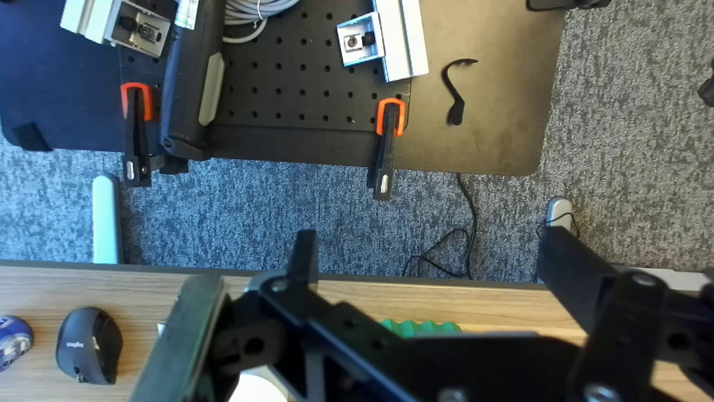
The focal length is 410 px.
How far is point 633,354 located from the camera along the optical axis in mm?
80

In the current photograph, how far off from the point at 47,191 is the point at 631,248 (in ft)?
5.757

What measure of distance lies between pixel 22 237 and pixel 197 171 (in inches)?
23.28

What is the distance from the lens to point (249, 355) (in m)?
0.112

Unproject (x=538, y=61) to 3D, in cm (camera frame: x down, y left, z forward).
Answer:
(-15.0, -19.6, 43.8)

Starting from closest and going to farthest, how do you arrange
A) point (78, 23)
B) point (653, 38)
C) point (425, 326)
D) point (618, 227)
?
point (78, 23) → point (425, 326) → point (653, 38) → point (618, 227)

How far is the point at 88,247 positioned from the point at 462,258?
1.148 metres

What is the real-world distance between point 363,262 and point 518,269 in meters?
0.476

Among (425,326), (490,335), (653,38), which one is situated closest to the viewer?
(490,335)

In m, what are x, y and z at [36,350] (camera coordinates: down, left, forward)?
(0.189, 0.401, 0.515)

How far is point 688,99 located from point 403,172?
0.802 metres

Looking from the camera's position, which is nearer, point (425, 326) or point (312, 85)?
point (312, 85)

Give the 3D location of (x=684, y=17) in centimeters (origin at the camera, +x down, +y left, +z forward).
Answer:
(-48.2, -86.4, 107.8)

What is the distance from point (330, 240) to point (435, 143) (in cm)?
82.2

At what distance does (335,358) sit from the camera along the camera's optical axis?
0.283 feet

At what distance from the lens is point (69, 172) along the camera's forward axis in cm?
121.0

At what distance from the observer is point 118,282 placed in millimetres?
495

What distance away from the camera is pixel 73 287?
0.495 meters

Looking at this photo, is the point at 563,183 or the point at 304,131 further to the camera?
the point at 563,183

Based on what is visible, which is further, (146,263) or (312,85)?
(146,263)

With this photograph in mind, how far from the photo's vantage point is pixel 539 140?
46.0 cm

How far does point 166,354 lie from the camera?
0.088 meters

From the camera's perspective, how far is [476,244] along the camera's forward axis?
1.240 meters
